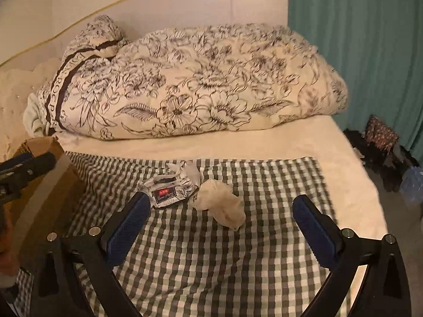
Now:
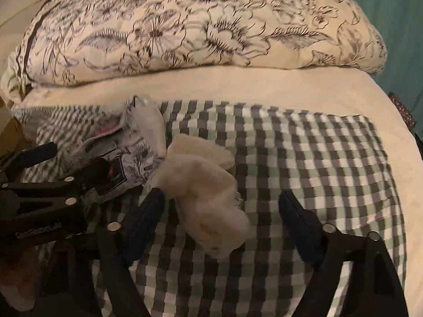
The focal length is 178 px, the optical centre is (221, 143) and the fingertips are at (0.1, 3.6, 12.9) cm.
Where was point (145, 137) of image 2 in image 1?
[191, 179]
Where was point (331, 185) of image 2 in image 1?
[281, 197]
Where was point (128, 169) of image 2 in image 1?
[178, 191]
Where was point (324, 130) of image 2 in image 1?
[281, 170]
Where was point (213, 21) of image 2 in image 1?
[214, 104]
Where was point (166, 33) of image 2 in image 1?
[184, 112]
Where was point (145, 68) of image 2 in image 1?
[170, 134]
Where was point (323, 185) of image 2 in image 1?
[277, 197]
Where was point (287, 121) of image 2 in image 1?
[259, 167]
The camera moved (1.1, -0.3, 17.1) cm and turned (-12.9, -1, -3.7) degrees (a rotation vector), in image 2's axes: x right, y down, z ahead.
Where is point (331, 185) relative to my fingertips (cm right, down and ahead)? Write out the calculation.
In image 1: (281, 197)
Lens distortion: too large to triangulate
Depth ≈ 13.2 cm
Right of the camera ≈ 9.6 cm
Down from the camera ≈ 3.6 cm
From the fingertips = (right, down, depth) − fingertips = (9.6, 3.6, 13.2) − (0.1, 3.6, 12.9) = (9.5, 0.0, 0.3) cm
Would closing now pinch that exact spot? no
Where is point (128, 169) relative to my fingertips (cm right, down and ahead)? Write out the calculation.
In image 1: (178, 191)
Lens distortion: too large to triangulate
Depth ≈ 11.7 cm
Right of the camera ≈ -6.9 cm
Down from the camera ≈ 1.9 cm
From the fingertips = (right, down, depth) − fingertips = (-6.9, 1.9, 11.7) − (0.1, 3.6, 12.9) = (-7.0, -1.7, -1.2) cm
Would closing now pinch that exact spot? no
